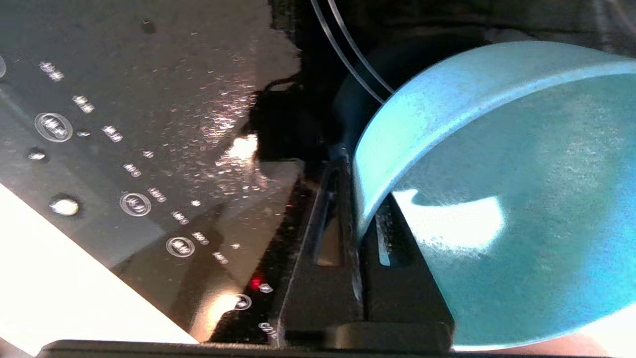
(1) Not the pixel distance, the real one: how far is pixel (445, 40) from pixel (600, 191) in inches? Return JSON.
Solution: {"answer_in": 4.1}
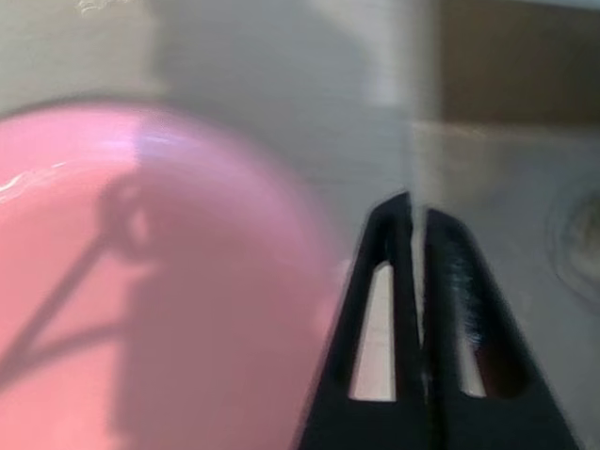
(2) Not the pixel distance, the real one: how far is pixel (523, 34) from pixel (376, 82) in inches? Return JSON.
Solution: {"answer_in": 5.0}
